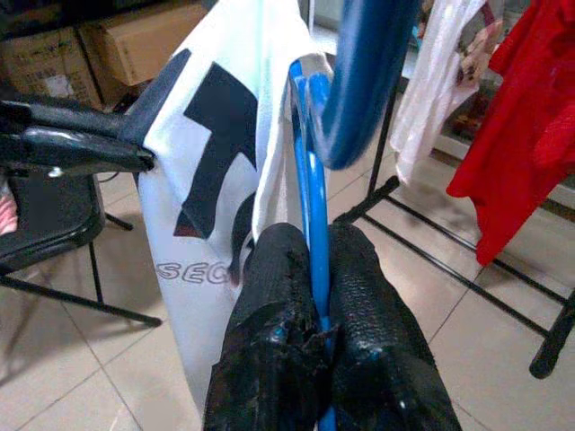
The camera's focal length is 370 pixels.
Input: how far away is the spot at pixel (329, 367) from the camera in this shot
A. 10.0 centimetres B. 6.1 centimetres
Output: B.
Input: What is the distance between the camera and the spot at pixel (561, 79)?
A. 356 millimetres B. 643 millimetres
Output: B.
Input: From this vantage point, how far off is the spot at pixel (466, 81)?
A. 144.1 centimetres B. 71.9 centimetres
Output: B.
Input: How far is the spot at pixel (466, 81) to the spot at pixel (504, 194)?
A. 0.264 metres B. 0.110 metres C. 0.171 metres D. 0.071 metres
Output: A.
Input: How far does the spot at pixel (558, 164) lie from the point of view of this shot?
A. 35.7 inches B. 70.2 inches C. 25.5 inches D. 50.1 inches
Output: C.
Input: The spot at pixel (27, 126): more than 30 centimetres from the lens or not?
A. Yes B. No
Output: B.
